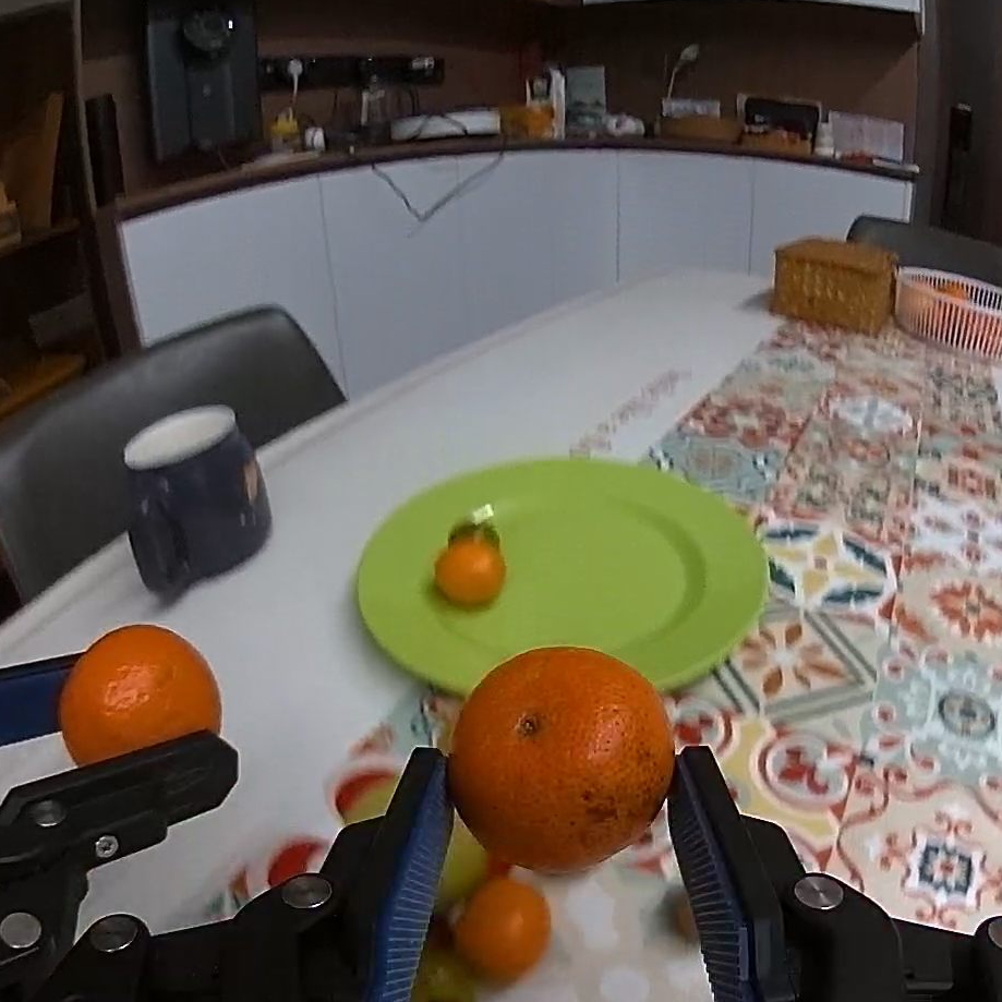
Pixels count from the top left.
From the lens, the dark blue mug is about 36.3 cm away.
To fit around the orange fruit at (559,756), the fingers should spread 3.9 cm.
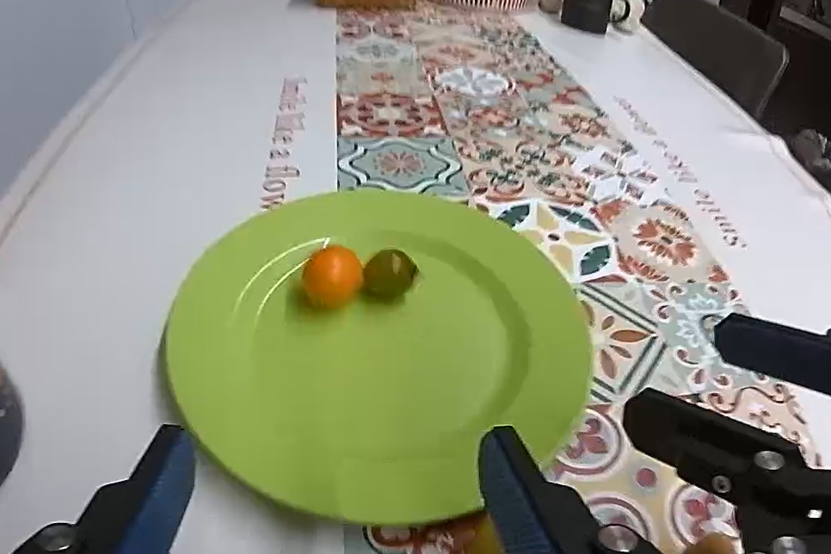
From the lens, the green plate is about 24.9 cm away.
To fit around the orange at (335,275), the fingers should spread 3.5 cm.
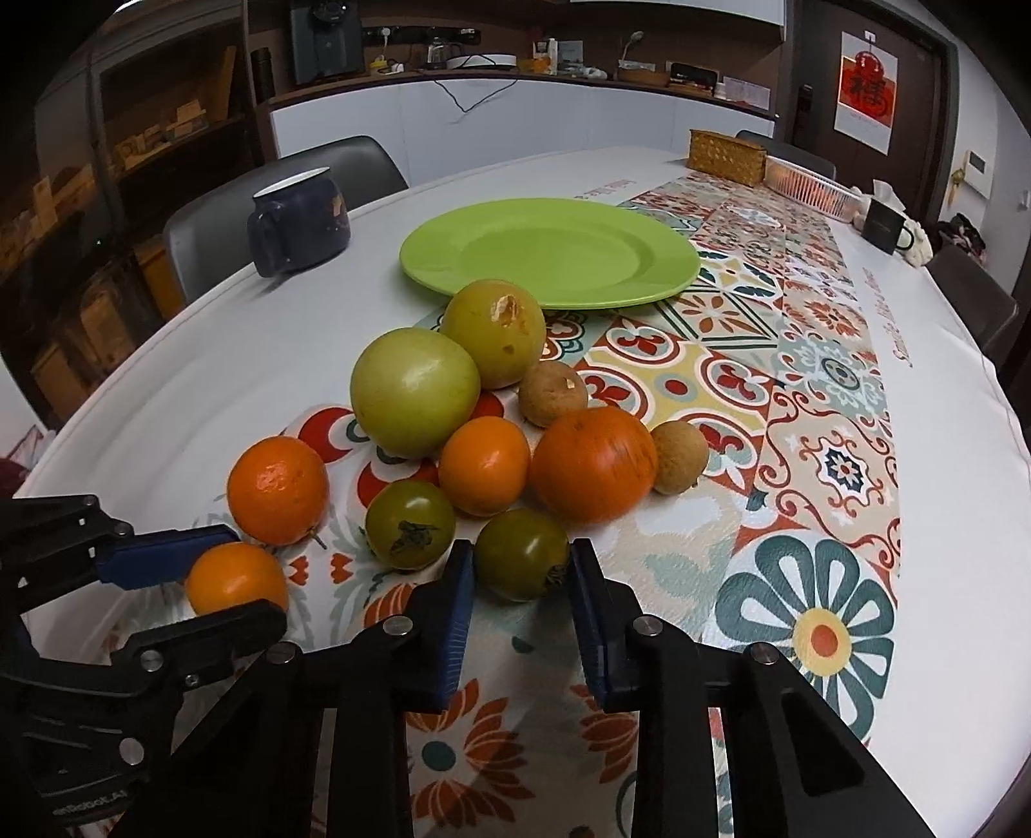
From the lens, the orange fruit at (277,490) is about 11.3 cm away.
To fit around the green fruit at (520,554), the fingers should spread 2.7 cm.
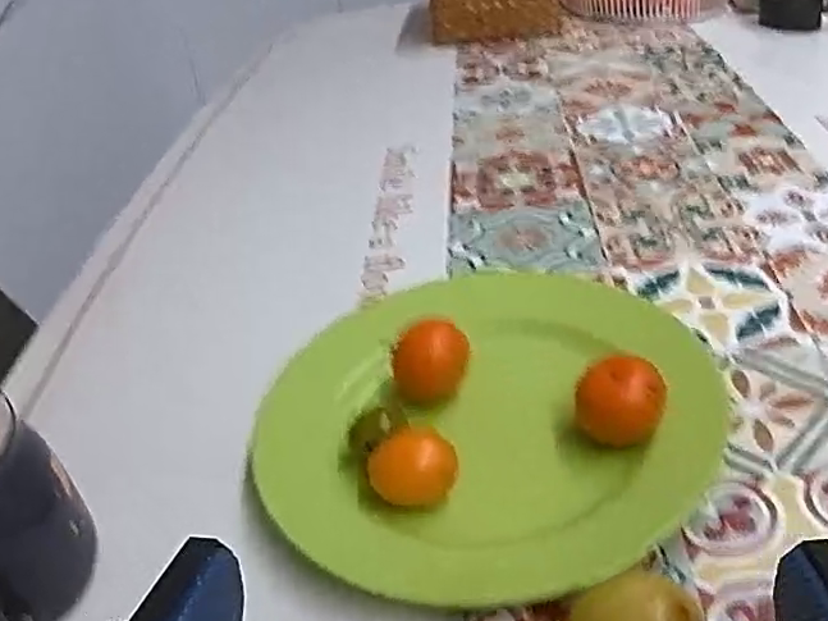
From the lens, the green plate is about 33.0 cm away.
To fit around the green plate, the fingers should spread 21.7 cm.
